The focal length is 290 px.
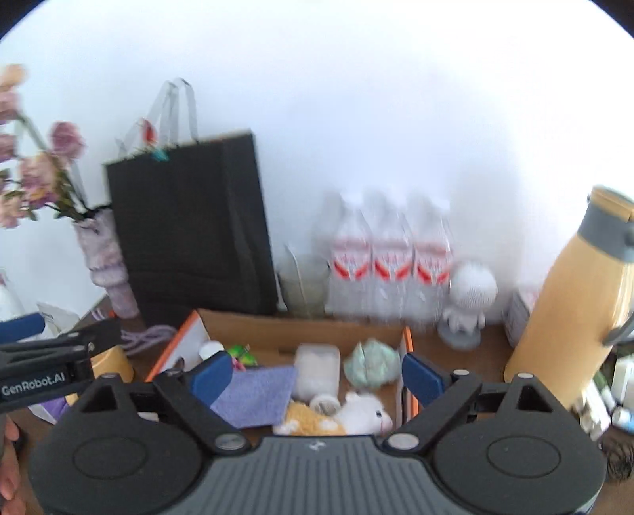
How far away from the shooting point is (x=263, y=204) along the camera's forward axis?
46.1 centimetres

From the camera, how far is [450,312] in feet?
1.534

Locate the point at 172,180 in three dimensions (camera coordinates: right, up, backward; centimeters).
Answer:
(-20.4, 14.7, -35.8)

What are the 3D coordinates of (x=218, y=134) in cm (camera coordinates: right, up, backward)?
(-16.2, 24.5, -41.2)

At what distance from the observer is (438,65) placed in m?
0.300

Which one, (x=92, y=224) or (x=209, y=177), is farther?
(x=92, y=224)

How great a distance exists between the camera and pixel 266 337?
1.498 ft

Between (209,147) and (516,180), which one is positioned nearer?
(209,147)

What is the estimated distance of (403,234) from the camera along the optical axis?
42.0 cm

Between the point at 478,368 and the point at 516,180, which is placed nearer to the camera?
the point at 516,180

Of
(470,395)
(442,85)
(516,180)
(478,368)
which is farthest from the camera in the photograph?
(478,368)

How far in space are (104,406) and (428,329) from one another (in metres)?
0.505

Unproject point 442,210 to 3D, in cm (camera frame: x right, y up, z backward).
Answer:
(17.9, 10.8, -38.9)

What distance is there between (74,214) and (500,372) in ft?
2.671

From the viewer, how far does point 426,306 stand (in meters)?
0.462

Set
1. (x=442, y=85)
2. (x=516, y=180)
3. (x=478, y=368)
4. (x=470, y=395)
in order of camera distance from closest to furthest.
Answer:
1. (x=470, y=395)
2. (x=442, y=85)
3. (x=516, y=180)
4. (x=478, y=368)

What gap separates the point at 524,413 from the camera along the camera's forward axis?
57mm

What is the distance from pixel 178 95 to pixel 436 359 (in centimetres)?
61.6

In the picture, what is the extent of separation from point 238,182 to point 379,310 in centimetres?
29.6

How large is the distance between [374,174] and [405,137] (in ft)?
0.245

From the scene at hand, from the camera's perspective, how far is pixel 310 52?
1.061ft

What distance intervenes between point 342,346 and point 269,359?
11.8cm

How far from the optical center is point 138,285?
0.478m
